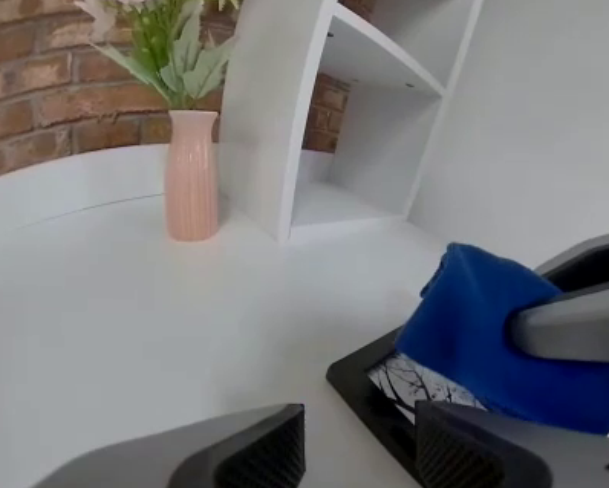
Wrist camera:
From where the picture was taken, point [502, 271] is about 89 mm away.
Along the camera's viewing axis, point [341, 100] is 589 mm out.
The distance from the camera to point [383, 422] is 90 mm.
A straight line from point [462, 161] to point [341, 100] would be 356 mm long.
In camera coordinates, point [413, 104] has a depth of 371 mm.
